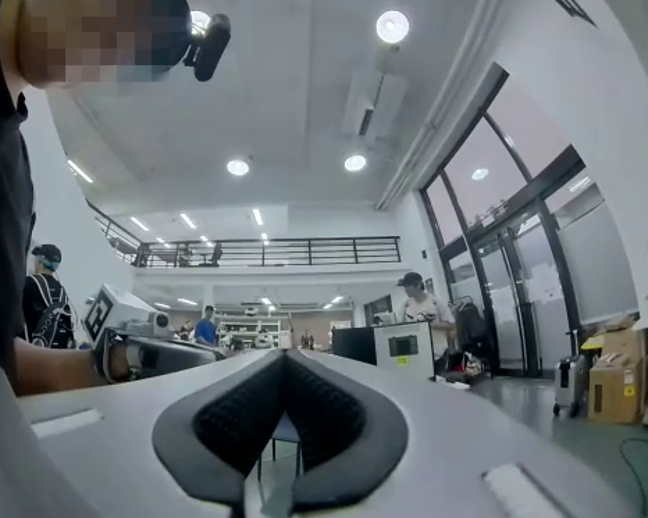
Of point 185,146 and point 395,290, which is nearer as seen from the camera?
point 185,146

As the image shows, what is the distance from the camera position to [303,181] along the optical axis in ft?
19.544

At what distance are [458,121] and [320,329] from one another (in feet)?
21.447

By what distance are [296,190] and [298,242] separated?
1676 mm

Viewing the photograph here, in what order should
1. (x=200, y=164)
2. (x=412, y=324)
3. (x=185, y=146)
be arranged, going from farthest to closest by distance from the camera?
(x=200, y=164), (x=185, y=146), (x=412, y=324)

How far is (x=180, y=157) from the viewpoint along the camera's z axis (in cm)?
437.8

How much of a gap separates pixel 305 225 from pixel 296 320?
123.01 inches

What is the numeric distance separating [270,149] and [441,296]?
533.1 centimetres

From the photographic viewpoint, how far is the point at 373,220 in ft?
21.065

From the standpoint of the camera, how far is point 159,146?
152.38 inches

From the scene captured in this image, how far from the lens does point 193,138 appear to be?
3.980 m

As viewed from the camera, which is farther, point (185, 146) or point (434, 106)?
point (185, 146)

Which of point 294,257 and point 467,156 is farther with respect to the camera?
point 294,257

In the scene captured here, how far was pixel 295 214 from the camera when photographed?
6298mm

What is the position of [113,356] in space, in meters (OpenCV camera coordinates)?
(-0.211, 0.108, 0.142)

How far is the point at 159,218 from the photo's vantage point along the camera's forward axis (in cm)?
584.7

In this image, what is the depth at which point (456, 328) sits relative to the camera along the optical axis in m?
3.412

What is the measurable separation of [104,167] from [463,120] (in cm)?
908.2

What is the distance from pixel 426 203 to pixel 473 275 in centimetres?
226.2

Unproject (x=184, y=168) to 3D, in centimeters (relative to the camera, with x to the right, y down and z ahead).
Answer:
(-383.6, -252.9, 473.6)

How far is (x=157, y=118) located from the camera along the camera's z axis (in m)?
3.228

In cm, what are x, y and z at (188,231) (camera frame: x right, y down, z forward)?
(-496.8, -99.2, 670.7)

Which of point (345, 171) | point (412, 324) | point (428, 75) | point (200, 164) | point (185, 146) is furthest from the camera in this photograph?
point (345, 171)
